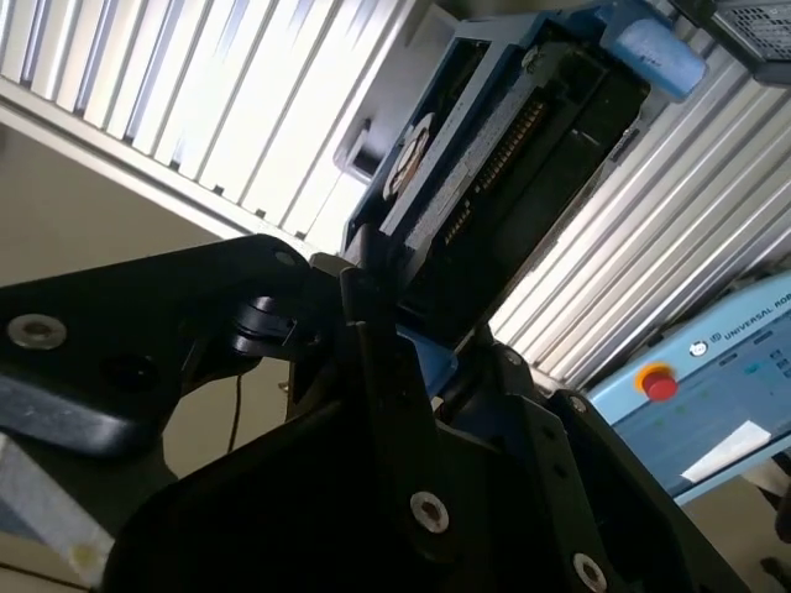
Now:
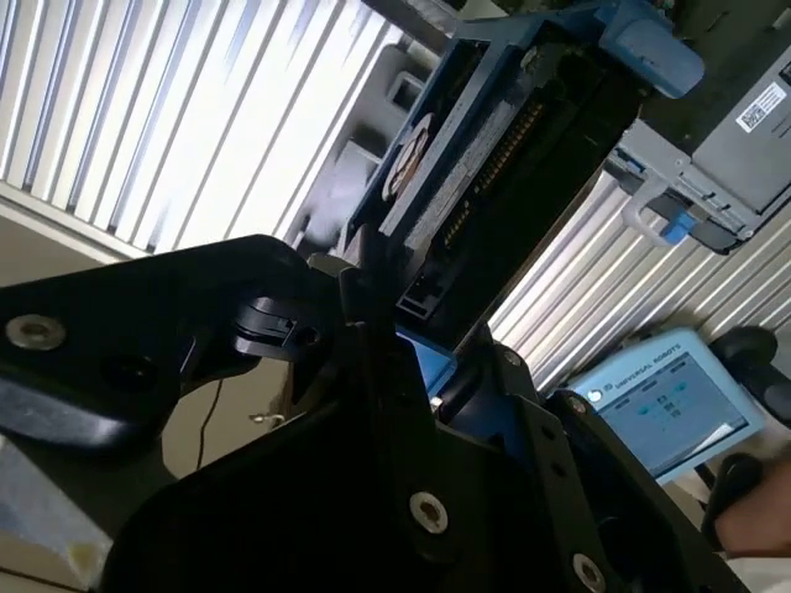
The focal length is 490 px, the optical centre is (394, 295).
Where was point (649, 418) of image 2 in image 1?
[757, 377]
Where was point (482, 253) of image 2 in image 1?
moved
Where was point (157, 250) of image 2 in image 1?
[182, 169]
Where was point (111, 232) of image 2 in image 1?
[128, 143]
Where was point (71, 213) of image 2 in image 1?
[79, 116]
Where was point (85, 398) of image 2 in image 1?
on the gripper
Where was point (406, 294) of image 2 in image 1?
moved
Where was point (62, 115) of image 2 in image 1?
out of view
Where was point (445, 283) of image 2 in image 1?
moved
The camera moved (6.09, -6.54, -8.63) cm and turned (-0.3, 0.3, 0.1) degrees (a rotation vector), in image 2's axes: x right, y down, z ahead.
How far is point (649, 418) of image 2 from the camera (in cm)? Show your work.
Match in image 1: (757, 377)
Lens distortion: small
With the camera's turn undone = (757, 377) rotated by (0.3, -0.3, -0.1) degrees = (753, 373)
Disparity in x = 753 - 649 = 104 px
Pixels from centre = 753 - 394 = 359 px
Depth = (focal length * move right - pixels from centre * move ahead) / disparity = (490 * 6.09 - 359 * (-8.63)) / 104 = (2984.1 - (-3098.17)) / 104 = 6082.27 / 104 = 58.5 cm
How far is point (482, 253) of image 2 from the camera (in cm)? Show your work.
Match in image 1: it moved, so can't triangulate
Estimated depth: about 12.1 cm
